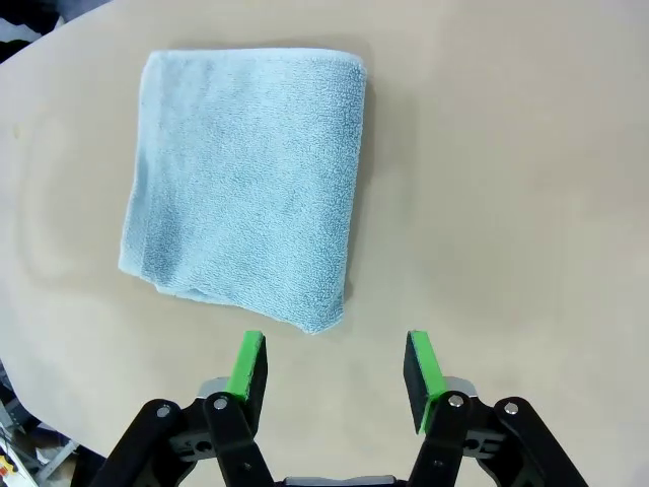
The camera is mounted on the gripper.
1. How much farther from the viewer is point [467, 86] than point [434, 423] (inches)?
About 4.7 inches
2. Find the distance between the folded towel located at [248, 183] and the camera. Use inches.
About 10.2 inches
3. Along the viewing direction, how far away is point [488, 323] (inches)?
About 9.8 inches
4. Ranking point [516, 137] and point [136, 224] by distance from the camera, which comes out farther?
Point [136, 224]
